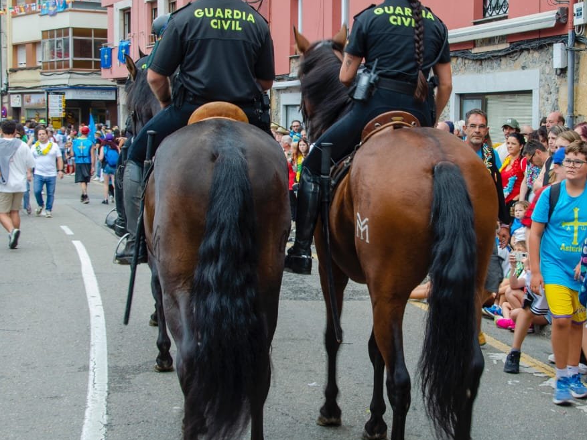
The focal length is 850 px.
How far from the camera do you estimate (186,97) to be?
16.9ft

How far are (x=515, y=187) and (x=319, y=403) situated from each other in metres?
4.96

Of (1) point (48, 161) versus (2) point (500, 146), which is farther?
(1) point (48, 161)

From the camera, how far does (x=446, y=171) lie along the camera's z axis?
3995 millimetres

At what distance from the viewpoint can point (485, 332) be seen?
25.9 feet

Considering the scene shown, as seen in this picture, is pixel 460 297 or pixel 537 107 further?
pixel 537 107

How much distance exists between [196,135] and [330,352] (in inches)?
65.4

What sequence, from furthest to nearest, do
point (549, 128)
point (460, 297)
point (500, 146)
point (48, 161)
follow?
1. point (48, 161)
2. point (500, 146)
3. point (549, 128)
4. point (460, 297)

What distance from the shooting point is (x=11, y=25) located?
50.4 m

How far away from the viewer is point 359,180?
4.34 metres

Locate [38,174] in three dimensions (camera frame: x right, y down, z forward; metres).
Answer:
(-5.54, -1.01, 19.39)

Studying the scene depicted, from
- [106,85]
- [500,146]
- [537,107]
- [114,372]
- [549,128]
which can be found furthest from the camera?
[106,85]

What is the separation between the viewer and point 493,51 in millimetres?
15456

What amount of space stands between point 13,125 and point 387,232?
1201cm

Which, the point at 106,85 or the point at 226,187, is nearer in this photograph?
the point at 226,187

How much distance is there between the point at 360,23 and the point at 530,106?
10654mm

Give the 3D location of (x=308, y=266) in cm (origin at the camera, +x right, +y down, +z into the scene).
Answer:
(9, 28, 513)

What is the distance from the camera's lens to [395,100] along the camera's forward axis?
16.2ft

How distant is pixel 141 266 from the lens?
484 inches

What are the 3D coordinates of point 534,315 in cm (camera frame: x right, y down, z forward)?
(198, 79, 689)

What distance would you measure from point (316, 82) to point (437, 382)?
2421 millimetres

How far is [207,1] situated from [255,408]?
93.3 inches

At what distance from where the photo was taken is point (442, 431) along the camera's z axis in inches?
156
